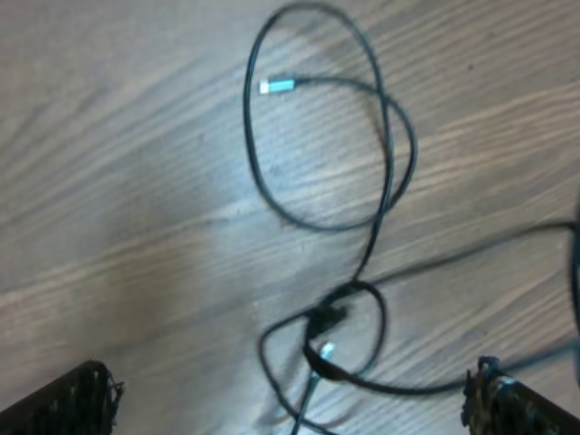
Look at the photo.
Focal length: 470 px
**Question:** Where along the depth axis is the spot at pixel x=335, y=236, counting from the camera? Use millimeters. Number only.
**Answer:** 394

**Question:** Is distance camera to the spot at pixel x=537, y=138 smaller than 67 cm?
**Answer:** yes

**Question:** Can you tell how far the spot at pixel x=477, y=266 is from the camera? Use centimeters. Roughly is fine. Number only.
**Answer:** 42

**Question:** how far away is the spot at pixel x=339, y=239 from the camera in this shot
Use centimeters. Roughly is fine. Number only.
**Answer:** 39

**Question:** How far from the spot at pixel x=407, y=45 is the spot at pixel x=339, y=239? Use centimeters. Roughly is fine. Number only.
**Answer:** 18

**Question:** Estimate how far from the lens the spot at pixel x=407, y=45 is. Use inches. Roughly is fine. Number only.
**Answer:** 16

